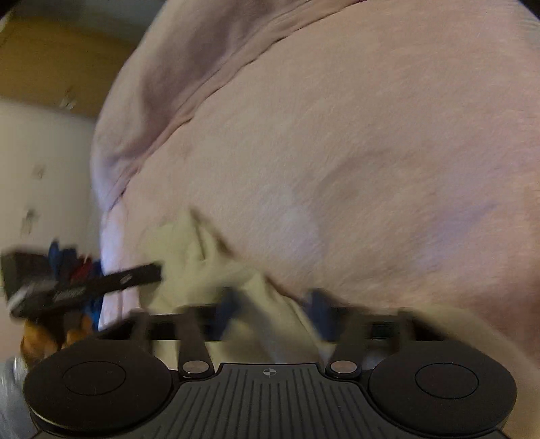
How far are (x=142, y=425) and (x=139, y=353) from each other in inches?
0.99

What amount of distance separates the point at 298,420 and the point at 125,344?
0.053 metres

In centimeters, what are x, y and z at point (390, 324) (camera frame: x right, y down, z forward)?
(4.5, 3.1, 7.8)

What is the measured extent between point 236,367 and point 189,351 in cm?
1.6

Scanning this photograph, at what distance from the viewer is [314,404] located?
4.5 cm

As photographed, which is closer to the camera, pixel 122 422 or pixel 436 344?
pixel 122 422

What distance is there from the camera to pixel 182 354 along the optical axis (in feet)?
0.209

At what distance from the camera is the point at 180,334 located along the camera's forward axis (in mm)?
75

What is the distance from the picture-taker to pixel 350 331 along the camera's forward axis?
7.4cm

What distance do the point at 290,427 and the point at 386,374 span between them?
1.11 inches

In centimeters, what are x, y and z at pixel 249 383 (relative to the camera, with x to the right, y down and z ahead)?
(-0.3, 3.5, 5.2)

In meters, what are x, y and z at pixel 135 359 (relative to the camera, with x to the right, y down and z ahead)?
(-0.035, 0.033, 0.056)

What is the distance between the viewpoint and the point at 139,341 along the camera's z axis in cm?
6.8

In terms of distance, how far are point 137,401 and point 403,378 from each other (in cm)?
6.3

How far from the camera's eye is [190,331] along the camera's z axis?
76 millimetres

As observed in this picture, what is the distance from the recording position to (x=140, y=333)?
7.3 cm

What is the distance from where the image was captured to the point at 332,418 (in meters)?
0.040

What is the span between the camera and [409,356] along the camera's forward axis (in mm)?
56

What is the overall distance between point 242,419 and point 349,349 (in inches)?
1.49

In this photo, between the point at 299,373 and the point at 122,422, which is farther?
the point at 299,373
